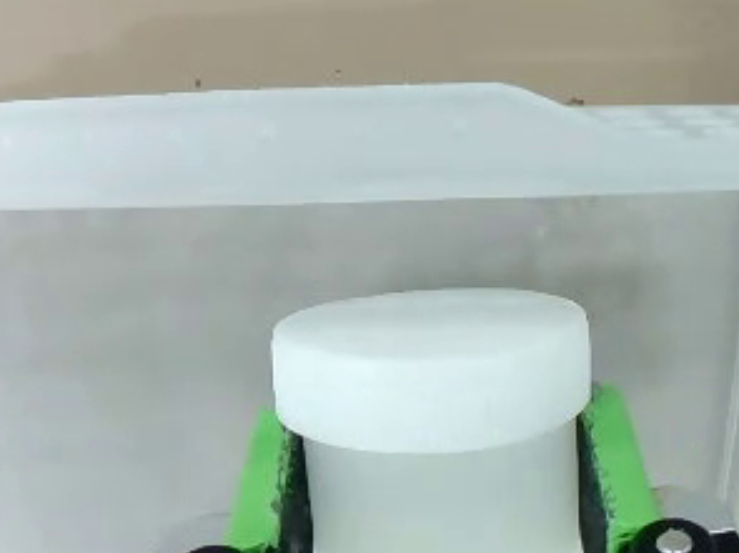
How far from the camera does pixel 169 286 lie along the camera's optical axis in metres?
0.179

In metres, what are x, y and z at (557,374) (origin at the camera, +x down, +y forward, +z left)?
(0.014, 0.130, -0.027)

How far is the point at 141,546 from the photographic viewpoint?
0.205 metres

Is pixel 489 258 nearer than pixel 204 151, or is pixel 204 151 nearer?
pixel 204 151

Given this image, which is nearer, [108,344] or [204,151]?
[204,151]

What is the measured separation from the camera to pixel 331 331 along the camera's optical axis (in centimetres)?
13.5

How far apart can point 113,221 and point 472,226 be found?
70mm

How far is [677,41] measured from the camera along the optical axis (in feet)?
0.509

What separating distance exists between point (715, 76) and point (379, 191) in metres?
0.094

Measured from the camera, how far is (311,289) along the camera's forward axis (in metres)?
0.177

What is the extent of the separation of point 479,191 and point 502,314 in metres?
0.046

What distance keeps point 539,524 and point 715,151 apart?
0.220ft

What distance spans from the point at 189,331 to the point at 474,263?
5.9cm

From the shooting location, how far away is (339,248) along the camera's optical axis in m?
0.173

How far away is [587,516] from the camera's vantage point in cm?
13.2

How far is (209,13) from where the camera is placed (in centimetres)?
15.9

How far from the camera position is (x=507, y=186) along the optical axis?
91 millimetres

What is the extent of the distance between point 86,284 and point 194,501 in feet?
0.182

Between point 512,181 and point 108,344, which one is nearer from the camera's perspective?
point 512,181

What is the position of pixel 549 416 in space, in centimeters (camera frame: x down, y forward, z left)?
(2.1, 13.0, -2.6)

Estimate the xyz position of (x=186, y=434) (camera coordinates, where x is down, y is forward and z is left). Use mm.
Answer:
(34, 192, 39)
